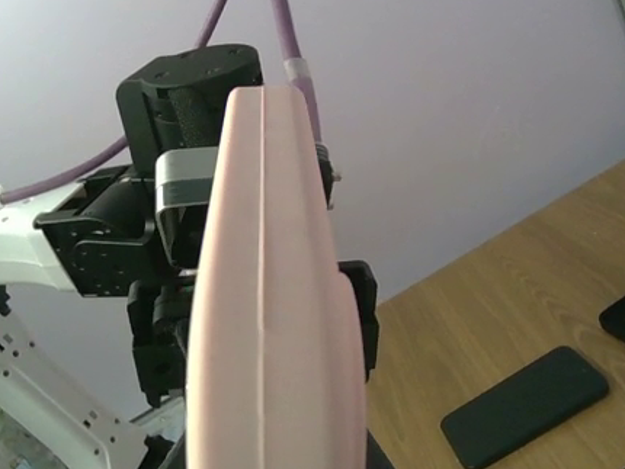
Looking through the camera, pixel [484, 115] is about 79 cm away.
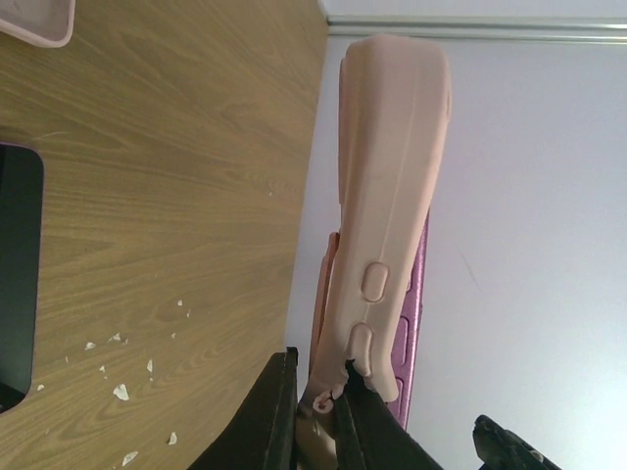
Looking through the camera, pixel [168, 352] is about 36 cm away.
